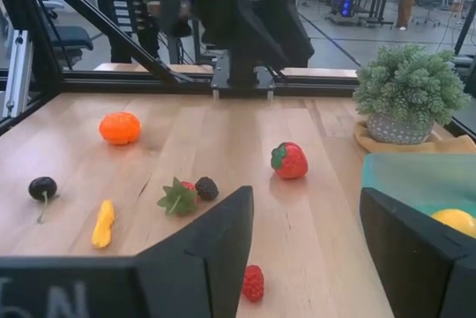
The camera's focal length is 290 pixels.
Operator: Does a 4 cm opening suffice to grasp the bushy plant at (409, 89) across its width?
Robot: no
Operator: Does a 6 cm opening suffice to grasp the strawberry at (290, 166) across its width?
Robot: yes
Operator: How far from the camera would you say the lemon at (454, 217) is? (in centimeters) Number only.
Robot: 26.7
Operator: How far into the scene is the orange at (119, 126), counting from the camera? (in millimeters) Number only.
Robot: 393
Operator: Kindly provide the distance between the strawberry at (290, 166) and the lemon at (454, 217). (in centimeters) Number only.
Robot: 17.9
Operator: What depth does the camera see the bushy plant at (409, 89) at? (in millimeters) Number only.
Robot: 363
